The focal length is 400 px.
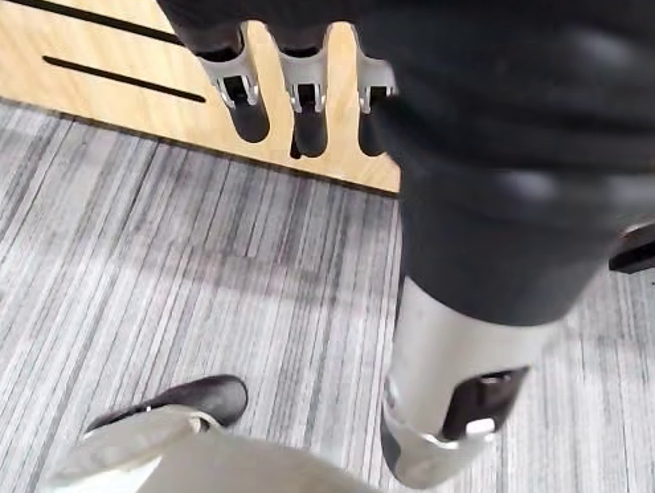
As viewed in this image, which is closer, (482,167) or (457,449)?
(482,167)

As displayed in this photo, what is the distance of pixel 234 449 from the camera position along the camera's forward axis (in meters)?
0.115

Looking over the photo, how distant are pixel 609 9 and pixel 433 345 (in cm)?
5.2

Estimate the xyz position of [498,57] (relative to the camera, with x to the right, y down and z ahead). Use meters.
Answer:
(0.020, -0.022, 0.045)

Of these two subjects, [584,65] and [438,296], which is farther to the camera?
[438,296]

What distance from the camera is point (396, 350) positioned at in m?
0.081

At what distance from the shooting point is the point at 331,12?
68 mm

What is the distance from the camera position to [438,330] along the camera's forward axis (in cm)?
6.6

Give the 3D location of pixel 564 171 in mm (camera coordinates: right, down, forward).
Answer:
(30, -9, 48)

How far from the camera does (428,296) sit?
66 millimetres

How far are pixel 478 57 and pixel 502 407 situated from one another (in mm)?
59

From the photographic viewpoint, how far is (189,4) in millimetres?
78

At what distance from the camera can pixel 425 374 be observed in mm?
72

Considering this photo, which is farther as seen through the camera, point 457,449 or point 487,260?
point 457,449

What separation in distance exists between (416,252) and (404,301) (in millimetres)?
13

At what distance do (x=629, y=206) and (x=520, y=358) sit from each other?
0.029 metres

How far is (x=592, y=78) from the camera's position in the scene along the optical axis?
0.143 feet

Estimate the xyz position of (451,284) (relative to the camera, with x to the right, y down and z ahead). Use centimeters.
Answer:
(1.9, 0.6, 6.0)

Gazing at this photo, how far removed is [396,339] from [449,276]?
0.026 metres

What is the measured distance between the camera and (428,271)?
0.063 metres
